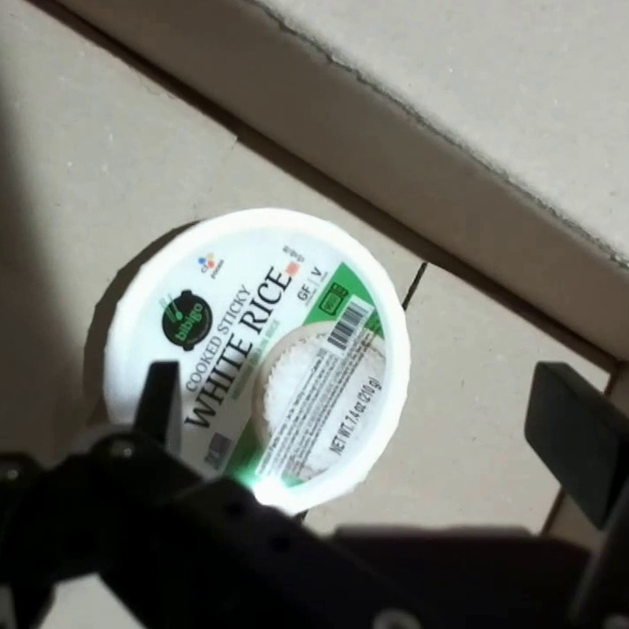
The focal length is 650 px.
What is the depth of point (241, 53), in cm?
24.6
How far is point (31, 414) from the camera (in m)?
0.279
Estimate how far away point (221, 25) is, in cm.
23.4
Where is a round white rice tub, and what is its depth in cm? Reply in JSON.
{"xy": [270, 348], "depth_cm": 28.6}
